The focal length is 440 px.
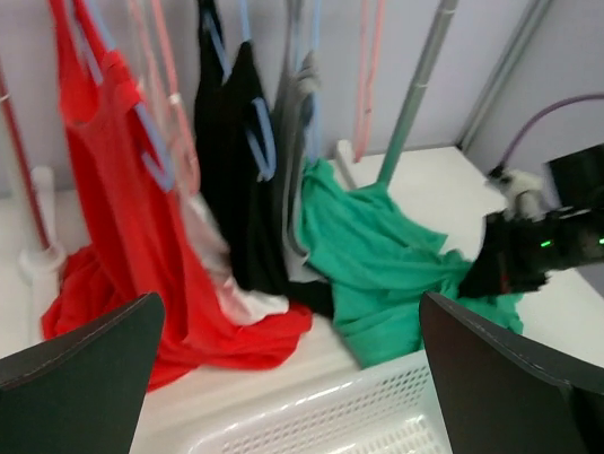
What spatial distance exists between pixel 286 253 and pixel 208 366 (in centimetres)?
16.8

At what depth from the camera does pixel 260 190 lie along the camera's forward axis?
468 millimetres

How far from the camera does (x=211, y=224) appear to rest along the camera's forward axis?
470 millimetres

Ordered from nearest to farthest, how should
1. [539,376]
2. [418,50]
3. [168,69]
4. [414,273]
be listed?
[539,376] < [168,69] < [414,273] < [418,50]

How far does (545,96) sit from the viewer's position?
0.874 m

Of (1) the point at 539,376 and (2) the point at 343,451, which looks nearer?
(1) the point at 539,376

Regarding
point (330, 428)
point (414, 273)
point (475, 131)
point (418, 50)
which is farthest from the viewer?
point (475, 131)

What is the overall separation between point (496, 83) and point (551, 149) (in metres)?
0.186

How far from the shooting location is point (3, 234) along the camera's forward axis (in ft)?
1.998

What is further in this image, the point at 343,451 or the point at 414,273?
the point at 414,273

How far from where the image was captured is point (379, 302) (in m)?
0.596

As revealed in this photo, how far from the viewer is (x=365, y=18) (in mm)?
725

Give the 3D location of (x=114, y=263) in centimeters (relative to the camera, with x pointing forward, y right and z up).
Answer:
(51.2, -22.0, -4.3)

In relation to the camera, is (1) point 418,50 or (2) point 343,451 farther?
(1) point 418,50

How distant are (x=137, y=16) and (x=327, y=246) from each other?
1.175 feet

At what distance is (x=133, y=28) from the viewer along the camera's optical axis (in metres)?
0.507

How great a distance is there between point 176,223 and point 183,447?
0.194 m

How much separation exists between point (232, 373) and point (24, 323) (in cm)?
26.0

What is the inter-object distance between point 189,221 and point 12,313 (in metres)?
0.278

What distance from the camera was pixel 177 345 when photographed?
0.473 m

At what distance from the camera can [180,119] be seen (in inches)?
12.97

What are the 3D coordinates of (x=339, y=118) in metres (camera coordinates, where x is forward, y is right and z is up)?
(0.862, 0.071, 0.208)

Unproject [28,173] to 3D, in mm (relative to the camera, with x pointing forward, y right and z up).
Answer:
(472, -294, 58)
